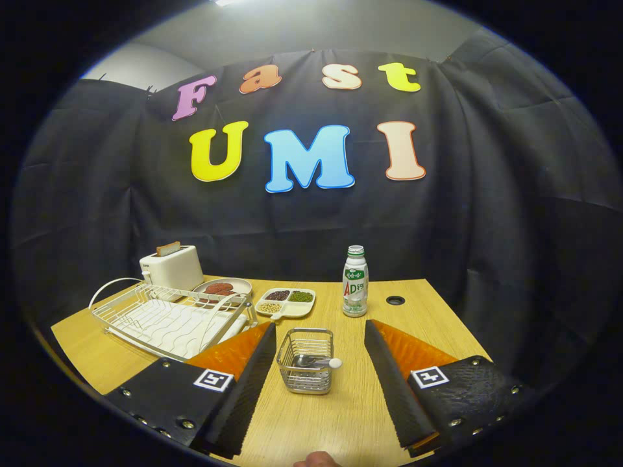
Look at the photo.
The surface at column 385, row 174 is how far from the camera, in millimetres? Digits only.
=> 753
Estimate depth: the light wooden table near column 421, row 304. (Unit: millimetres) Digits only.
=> 501
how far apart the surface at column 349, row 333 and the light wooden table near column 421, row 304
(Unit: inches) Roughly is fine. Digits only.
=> 9
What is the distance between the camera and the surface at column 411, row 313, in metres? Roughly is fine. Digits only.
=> 0.46
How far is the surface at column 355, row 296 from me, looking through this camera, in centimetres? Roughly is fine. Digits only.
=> 47
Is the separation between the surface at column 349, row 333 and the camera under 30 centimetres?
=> nope
